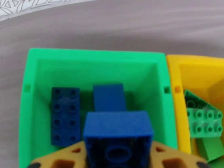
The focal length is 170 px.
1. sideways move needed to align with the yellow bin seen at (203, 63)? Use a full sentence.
The left/right gap between the gripper fingers and the yellow bin seen at (203, 63) measures 8.8 cm to the right.
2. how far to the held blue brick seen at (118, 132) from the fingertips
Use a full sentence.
The separation between the fingertips and the held blue brick seen at (118, 132) measures 2.8 cm.
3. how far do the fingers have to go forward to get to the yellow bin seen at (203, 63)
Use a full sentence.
Projected onto the approach axis, the distance from the fingertips to the yellow bin seen at (203, 63) comes to 7.8 cm.
